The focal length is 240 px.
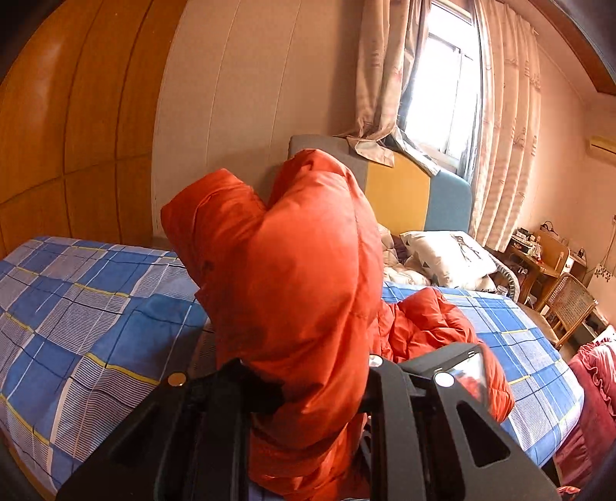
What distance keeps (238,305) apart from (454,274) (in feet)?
2.81

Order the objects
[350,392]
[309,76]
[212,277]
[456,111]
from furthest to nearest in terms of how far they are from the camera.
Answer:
[456,111], [309,76], [212,277], [350,392]

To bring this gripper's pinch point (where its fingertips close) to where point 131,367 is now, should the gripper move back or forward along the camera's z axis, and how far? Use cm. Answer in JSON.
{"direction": "forward", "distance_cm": 8.9}

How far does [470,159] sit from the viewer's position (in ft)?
3.77

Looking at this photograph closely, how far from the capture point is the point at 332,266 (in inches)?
2.96

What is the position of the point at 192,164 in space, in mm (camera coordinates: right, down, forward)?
(-609, -502, 1085)

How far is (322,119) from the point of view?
3.468 ft

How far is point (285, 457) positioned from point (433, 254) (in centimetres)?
88.1

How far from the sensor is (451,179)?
3.792ft

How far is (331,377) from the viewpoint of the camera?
0.07 metres

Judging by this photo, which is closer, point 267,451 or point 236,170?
point 267,451

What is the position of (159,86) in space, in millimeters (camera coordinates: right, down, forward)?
(-808, -944, 846)

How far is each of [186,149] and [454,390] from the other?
1.35 meters

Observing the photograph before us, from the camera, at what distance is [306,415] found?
6.4cm

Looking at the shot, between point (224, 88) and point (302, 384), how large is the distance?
1.32 meters

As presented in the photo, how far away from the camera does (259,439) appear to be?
0.08m

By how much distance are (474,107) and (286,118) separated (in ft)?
4.11

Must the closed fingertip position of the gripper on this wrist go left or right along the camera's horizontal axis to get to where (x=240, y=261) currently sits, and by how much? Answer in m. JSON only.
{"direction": "left", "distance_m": 0.022}

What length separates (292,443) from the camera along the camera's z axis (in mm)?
69

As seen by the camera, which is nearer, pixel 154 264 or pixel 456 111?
pixel 154 264

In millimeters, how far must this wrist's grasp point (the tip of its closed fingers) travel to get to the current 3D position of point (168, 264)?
426

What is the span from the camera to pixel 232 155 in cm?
109.6

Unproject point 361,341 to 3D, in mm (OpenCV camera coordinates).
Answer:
(18, 28, 76)

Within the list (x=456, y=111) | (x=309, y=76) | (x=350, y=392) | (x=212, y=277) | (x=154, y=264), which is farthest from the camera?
(x=456, y=111)

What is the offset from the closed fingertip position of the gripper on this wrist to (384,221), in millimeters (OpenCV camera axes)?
(383, -223, 1012)
